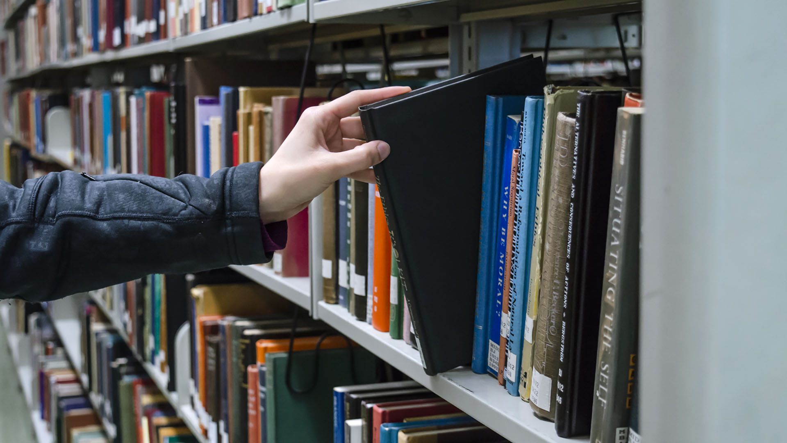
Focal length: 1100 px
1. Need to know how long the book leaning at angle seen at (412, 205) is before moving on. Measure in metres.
0.239 m
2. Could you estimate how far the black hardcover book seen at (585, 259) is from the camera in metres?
0.765 m
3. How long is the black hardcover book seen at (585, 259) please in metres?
0.242 m
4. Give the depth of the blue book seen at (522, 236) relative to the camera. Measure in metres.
0.856 m
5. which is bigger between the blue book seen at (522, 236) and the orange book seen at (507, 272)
the blue book
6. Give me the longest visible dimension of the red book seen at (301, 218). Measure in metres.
0.208 m
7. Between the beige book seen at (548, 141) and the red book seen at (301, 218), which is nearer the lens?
the beige book
